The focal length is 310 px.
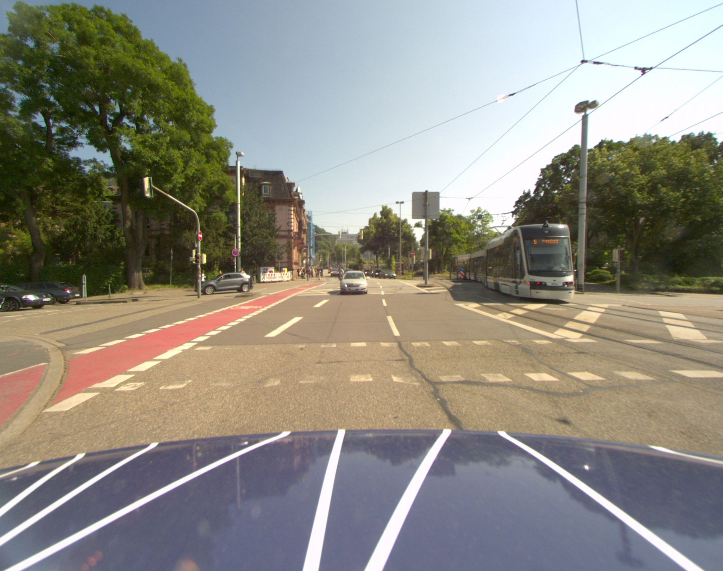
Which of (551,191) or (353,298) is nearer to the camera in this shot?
(353,298)

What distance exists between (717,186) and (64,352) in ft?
123

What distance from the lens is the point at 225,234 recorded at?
104 feet

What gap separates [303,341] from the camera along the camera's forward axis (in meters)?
7.35

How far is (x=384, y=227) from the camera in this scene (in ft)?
180

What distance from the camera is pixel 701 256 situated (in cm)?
3750

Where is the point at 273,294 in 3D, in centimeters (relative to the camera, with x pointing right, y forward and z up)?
(-607, 2091, -63)

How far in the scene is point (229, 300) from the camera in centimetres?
1762

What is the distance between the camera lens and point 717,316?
1193 cm

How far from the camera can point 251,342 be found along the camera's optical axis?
23.8ft

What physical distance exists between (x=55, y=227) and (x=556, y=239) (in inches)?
1905

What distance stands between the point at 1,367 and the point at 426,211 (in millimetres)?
25874

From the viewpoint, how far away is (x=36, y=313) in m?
14.1

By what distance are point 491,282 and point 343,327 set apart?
15748mm

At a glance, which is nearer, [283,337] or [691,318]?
[283,337]

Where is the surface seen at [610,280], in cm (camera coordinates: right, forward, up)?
(2558, 3406, 62)

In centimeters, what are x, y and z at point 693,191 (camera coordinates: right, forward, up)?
(2508, 2517, 723)

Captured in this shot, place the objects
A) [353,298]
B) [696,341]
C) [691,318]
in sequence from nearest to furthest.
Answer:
[696,341] → [691,318] → [353,298]

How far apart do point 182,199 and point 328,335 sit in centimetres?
2174

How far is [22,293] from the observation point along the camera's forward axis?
14.9 meters

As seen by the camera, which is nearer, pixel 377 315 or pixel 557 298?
pixel 377 315

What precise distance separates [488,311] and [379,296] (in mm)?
8493

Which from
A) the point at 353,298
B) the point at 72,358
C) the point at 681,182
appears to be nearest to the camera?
the point at 72,358
